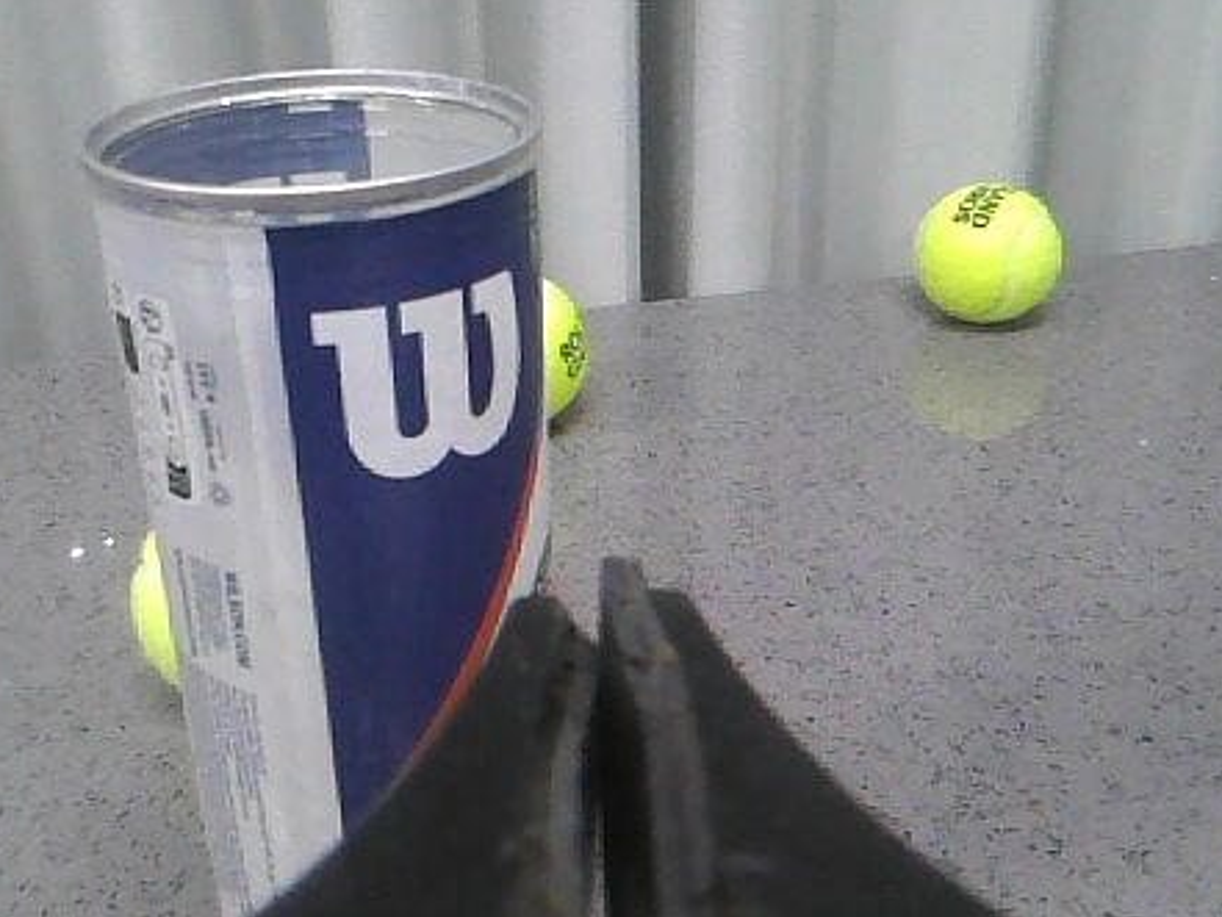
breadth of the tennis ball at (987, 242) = 0.064 m
